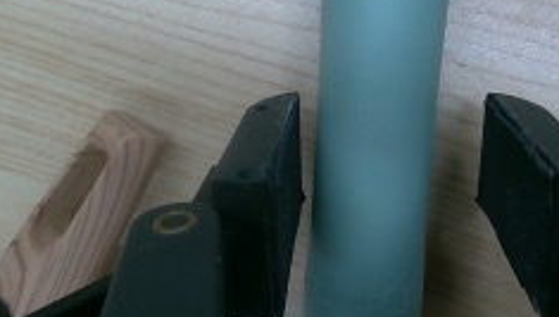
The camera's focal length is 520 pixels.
sensor-to-spot at pixel (x=443, y=199) distance - 11.2 cm.
the spot at pixel (x=134, y=156) z-depth - 11.0 cm.
closer: the spot at pixel (x=136, y=34) or the spot at pixel (x=362, y=215) - The spot at pixel (x=362, y=215).
estimated depth of the spot at pixel (x=426, y=3) - 7.3 cm.
the spot at pixel (x=426, y=196) camera depth - 7.9 cm.
the spot at pixel (x=391, y=103) camera depth - 7.4 cm.
